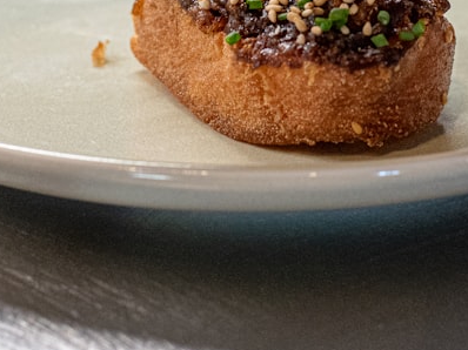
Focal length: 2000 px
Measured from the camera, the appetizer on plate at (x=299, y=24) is 42.5 cm away.
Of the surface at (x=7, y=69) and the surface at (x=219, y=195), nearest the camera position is the surface at (x=219, y=195).
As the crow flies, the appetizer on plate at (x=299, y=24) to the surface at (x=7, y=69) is 7.5 cm.
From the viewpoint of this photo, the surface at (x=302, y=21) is 42.6 cm away.
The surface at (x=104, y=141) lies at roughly 42.6 cm from the camera.
